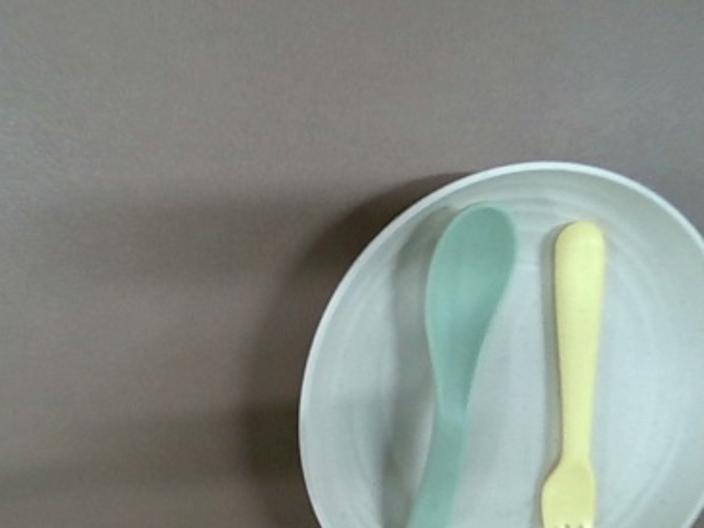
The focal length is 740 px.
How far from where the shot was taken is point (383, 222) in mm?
303

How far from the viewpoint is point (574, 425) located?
32.1 centimetres

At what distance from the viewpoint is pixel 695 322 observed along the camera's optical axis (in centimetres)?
32.9

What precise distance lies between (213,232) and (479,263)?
0.103 m

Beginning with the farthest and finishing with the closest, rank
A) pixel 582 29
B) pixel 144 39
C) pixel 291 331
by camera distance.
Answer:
pixel 582 29 → pixel 291 331 → pixel 144 39

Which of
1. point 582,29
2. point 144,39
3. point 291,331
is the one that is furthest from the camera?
point 582,29

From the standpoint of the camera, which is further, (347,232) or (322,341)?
(347,232)

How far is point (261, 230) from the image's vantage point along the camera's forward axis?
0.288m

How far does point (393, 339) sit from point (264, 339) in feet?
0.174

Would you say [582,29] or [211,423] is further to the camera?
[582,29]

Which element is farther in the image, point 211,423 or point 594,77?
point 594,77

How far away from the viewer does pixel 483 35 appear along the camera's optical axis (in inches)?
12.09

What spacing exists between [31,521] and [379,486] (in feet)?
0.456

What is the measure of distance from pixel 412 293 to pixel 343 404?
5.4 centimetres

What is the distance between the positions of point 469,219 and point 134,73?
13.3 cm

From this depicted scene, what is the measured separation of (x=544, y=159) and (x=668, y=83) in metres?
0.067

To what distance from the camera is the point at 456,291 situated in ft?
0.963

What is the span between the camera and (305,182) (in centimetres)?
29.2

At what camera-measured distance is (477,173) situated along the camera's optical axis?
0.931 feet

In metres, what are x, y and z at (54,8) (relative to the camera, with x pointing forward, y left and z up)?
(0.263, 0.102, 0.087)

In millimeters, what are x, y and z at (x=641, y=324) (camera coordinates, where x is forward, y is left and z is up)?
(335, -131, -27)

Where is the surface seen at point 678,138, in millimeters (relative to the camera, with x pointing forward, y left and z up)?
(336, -144, 55)

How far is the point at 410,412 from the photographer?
311mm
